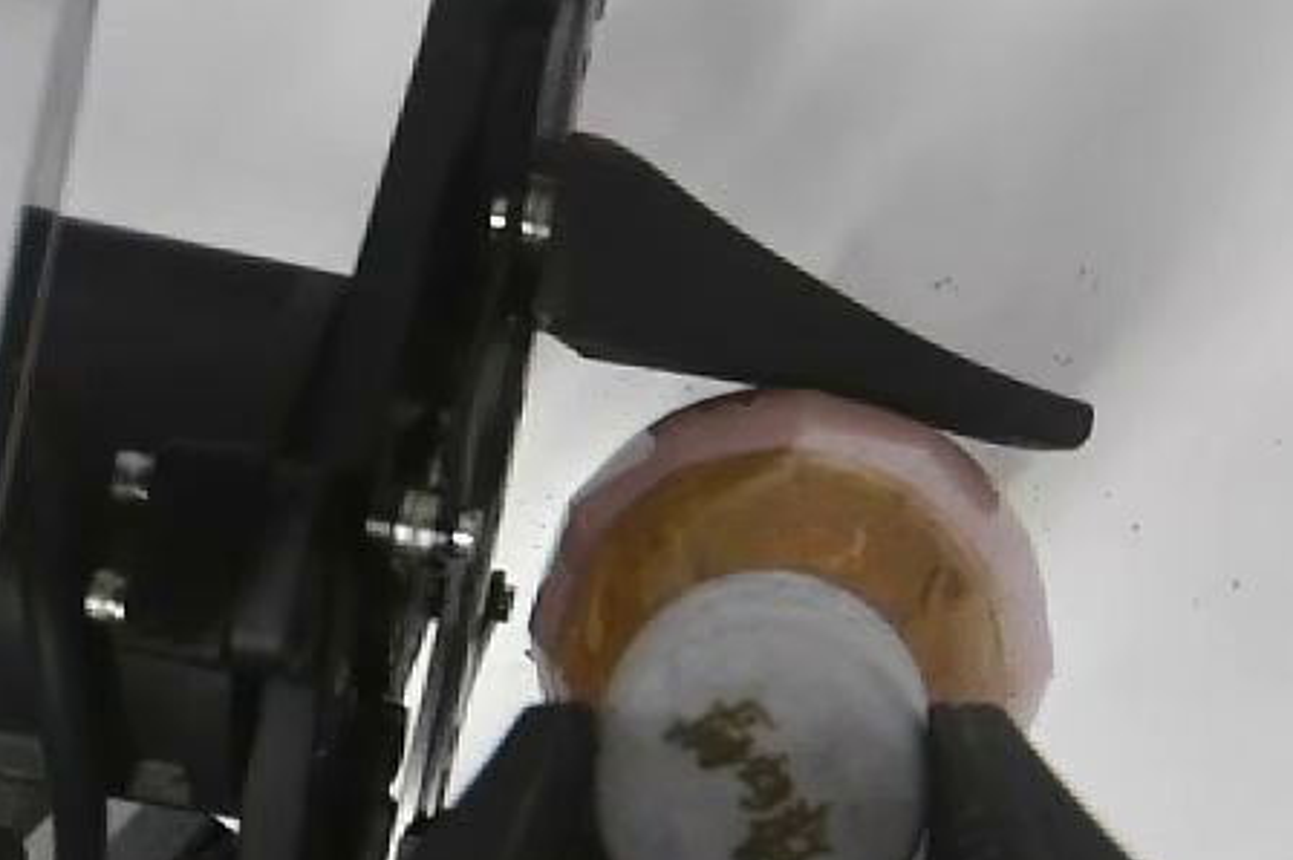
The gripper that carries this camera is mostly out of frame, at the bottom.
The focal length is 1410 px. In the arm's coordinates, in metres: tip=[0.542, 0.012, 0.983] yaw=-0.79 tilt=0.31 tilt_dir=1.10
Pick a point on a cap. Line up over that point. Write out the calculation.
Cap: pixel (760, 774)
Spot straight below the gripper: (767, 819)
Error right in the image ≈ 0.001 m
Error up in the image ≈ 0.009 m
Image right, in the arm's axes = (cos(yaw), sin(yaw)) = (cos(-0.79), sin(-0.79)) = (0.704, -0.710)
Image up, in the arm's axes = (-sin(yaw), cos(yaw)) = (0.710, 0.704)
Move = error right · image right + error up · image up = 0.001 · (0.704, -0.710) + 0.009 · (0.710, 0.704) = (0.007, 0.006) m
Target = tip + move = (0.542, 0.012) + (0.007, 0.006) = (0.549, 0.018) m
Distance to move = √(0.007² + 0.006²) = 0.009 m
Lined up before moving (within 0.02 m)? 0.009 < 0.02, so yes
